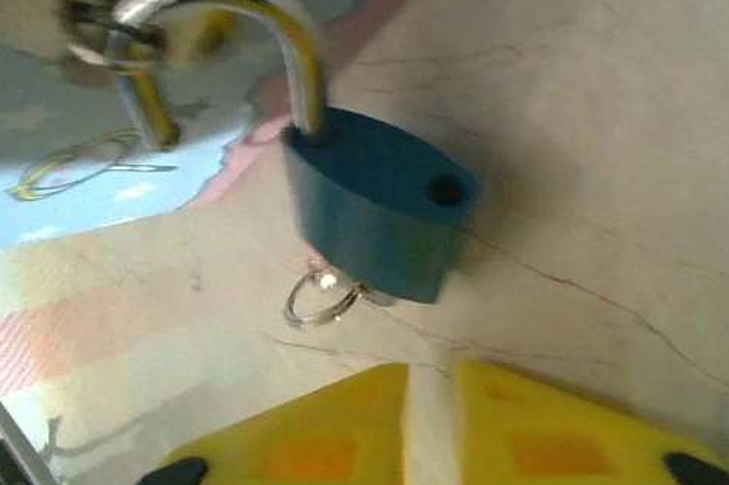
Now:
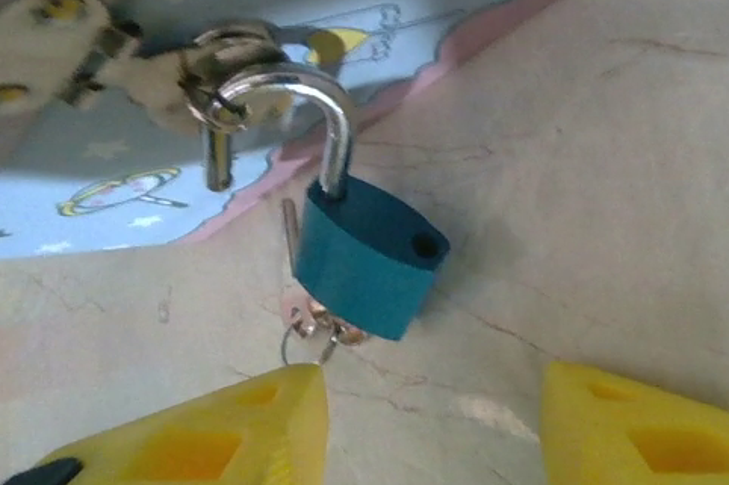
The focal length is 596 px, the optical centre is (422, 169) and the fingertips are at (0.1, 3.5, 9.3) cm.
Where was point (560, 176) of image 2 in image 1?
[617, 71]
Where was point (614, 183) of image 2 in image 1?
[697, 70]
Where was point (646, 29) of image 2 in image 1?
out of view
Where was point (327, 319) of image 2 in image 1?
[352, 281]
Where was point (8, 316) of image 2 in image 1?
[69, 289]
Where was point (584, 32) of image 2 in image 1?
out of view
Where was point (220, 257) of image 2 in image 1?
[236, 217]
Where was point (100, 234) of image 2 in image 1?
[88, 213]
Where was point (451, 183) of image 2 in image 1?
[475, 101]
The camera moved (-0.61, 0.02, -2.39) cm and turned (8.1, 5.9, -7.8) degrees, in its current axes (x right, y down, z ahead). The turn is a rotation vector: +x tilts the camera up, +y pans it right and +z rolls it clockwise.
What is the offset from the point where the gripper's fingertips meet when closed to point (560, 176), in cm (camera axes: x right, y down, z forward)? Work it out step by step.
Match in image 1: (617, 71)
Lens distortion: small
Corrected for the turn = (617, 71) rotated by (-8.1, -5.9, 7.8) degrees = (555, 180)
Disparity in x = 555 - 560 = -5 px, too small to triangulate
Depth by eye ~ 9.4 cm
Right of the camera = (x - centre x) * depth / focal length = (560 - 422) * 9.4 / 596 = 2.2 cm
Down from the camera = (y - centre y) * depth / focal length = (176 - 169) * 9.4 / 596 = 0.1 cm
Offset = (right, down, depth) - fingertips = (2.2, 0.1, 9.4) - (0.1, 3.5, 9.3) = (2.1, -3.4, 0.1) cm
Is that point where the fingertips would close? no
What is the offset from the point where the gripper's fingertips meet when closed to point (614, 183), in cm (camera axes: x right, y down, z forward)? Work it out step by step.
Match in image 1: (697, 70)
Lens distortion: small, but the shift is too small to rely on once the turn is undone
Depth by eye ~ 8.9 cm
Right of the camera = (x - centre x) * depth / focal length = (614 - 422) * 8.9 / 596 = 2.9 cm
Down from the camera = (y - centre y) * depth / focal length = (183 - 169) * 8.9 / 596 = 0.2 cm
Offset = (right, down, depth) - fingertips = (2.9, 0.2, 8.9) - (0.1, 3.5, 9.3) = (2.8, -3.3, -0.4) cm
Is that point where the fingertips would close? no
